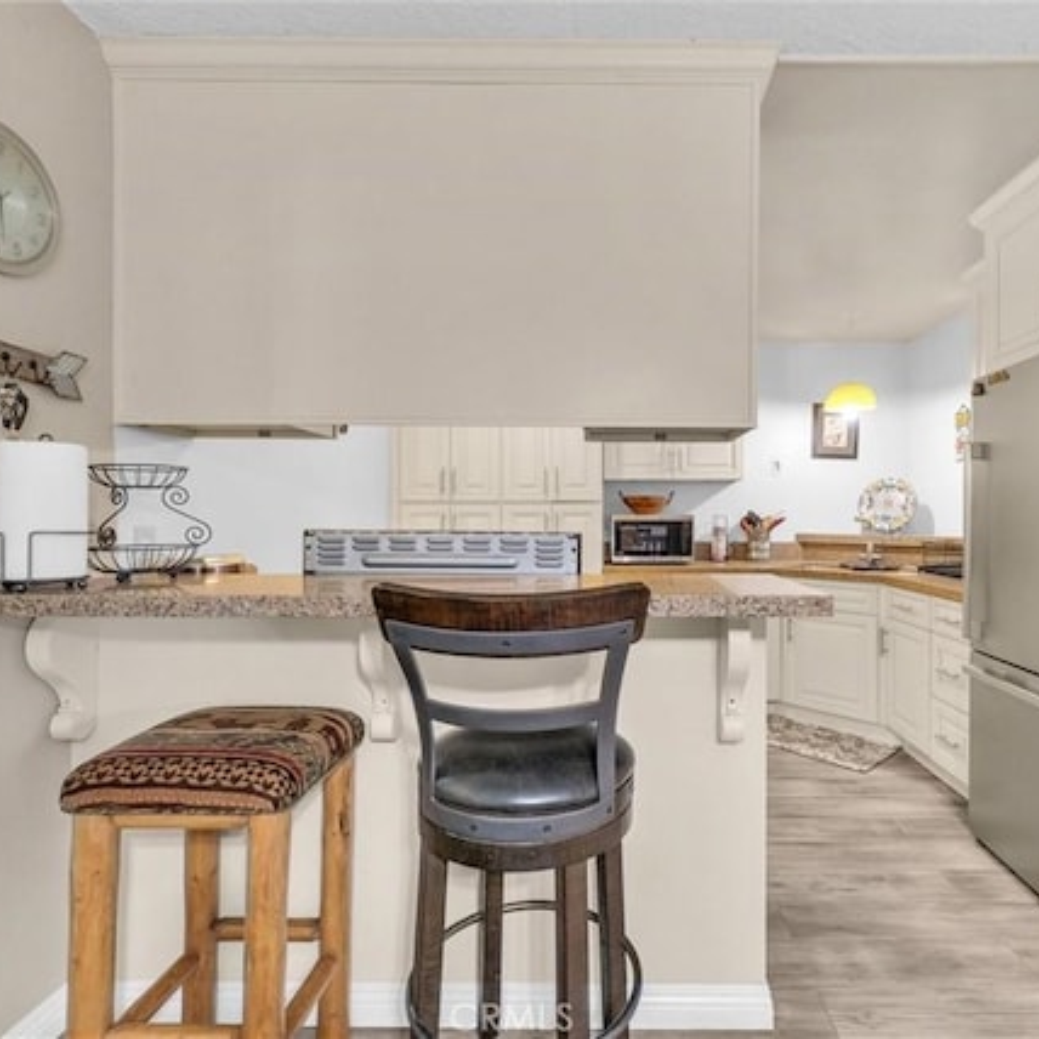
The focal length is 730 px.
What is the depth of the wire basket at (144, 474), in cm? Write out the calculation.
Edges: (89, 474), (186, 477)
True span ~ 24.3 cm
Apparent span = sqrt((186 - 89)**2 + (477 - 474)**2) = 97 px
Distance = focal length * true span / apparent span = 730 * 24.3 / 97 = 182.9 cm
